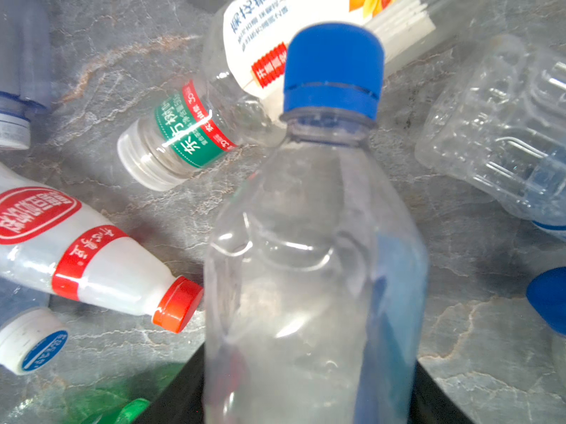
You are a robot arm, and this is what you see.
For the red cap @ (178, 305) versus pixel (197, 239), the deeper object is pixel (197, 239).
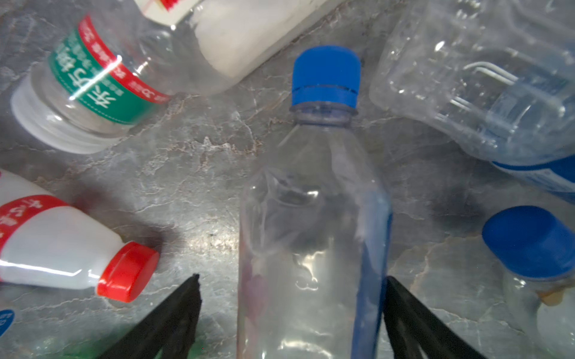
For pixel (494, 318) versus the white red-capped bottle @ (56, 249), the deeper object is pixel (494, 318).
